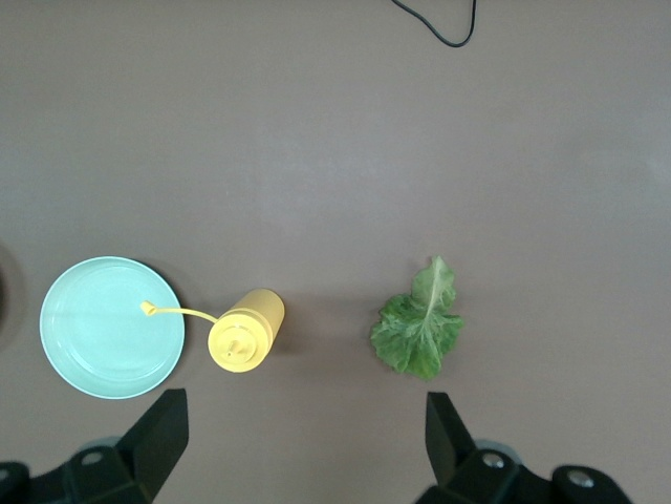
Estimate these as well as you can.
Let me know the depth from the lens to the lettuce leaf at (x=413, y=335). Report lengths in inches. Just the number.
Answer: 22.0
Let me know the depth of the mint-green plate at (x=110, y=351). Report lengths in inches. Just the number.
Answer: 22.5
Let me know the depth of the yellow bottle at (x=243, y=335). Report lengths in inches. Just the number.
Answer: 16.1
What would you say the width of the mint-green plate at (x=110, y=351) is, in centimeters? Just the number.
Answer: 19.6
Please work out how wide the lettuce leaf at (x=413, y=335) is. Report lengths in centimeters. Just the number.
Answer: 10.8
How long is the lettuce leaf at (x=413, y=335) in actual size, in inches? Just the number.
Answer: 6.2
